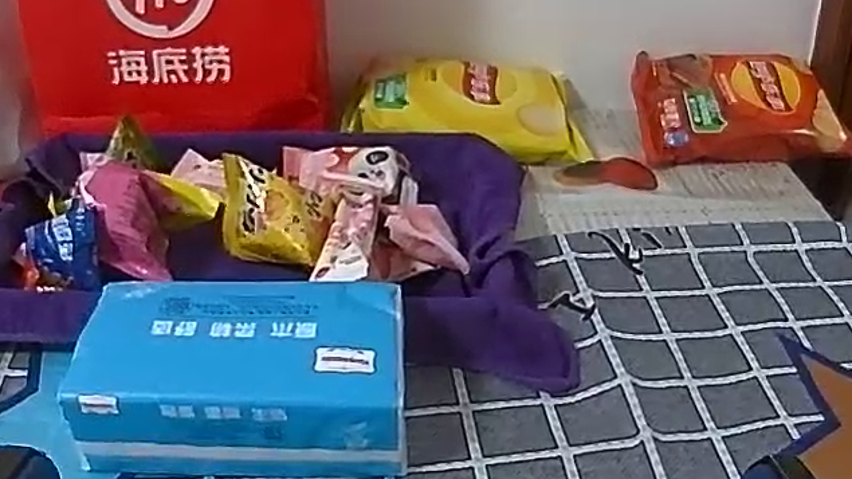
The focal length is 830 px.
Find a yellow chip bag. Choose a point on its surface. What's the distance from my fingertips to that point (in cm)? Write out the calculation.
Where the fingertips would meet: at (408, 451), depth ≈ 12.9 cm
Yellow chip bag: at (514, 106), depth ≈ 63.9 cm
Forward = object depth − fingertip depth = 63.9 − 12.9 = 51.0 cm
Right of the fingertips ≈ 8.7 cm
Down from the fingertips ≈ -12.7 cm
Total distance = √(forward² + right² + down²) = √(51.0² + 8.7² + (-12.7)²) = 53.3 cm
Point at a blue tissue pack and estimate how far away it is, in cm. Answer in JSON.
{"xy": [193, 379], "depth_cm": 35.2}
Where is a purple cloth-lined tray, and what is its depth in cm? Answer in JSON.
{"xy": [485, 318], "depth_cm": 42.7}
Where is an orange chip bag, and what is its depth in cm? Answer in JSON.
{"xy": [701, 106], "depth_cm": 64.2}
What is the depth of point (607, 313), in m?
0.47
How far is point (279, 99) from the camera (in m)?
0.60
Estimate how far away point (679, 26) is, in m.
0.70
